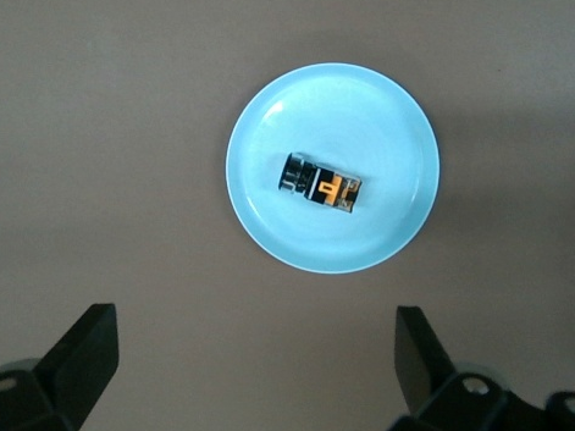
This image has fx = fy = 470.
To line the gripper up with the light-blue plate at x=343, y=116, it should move 6.1 cm right and 7.2 cm up.
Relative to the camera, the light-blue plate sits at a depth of 42.1 cm.
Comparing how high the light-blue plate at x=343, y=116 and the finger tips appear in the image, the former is higher.
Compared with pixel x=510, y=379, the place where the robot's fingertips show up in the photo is higher.
